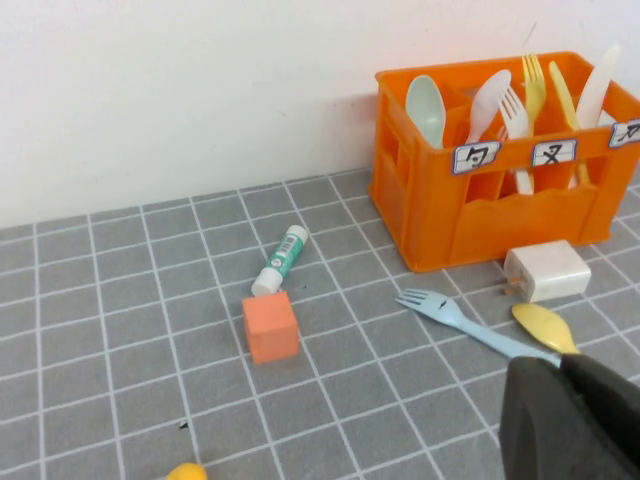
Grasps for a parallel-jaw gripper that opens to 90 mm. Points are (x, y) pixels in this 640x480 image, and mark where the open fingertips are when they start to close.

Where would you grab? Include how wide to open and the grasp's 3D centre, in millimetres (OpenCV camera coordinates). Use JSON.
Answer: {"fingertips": [[234, 344], [305, 328]], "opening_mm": 58, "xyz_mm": [-37, 70, 481]}

